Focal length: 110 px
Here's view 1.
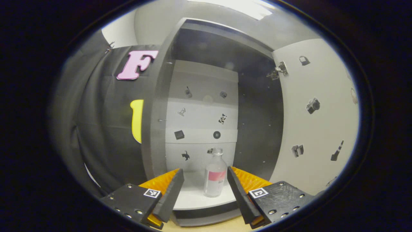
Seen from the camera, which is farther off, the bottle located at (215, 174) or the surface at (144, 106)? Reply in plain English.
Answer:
Farther: the bottle located at (215, 174)
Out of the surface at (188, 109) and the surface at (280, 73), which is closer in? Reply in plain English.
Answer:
Going with the surface at (280, 73).
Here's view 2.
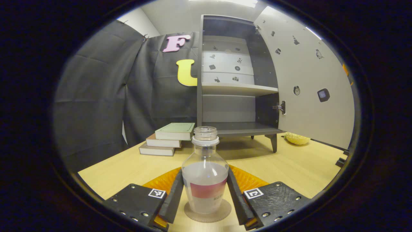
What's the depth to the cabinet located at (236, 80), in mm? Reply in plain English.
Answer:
692mm from the camera.
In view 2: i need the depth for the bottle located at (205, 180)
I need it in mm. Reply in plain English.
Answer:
Its depth is about 95mm.
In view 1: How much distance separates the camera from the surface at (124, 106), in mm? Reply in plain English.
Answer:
It's 551mm away.
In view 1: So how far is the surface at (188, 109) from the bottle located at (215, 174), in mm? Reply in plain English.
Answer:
Best guess: 354mm.
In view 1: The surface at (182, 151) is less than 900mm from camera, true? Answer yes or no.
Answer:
yes
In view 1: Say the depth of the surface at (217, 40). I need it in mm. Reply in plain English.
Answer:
Estimated at 255mm.
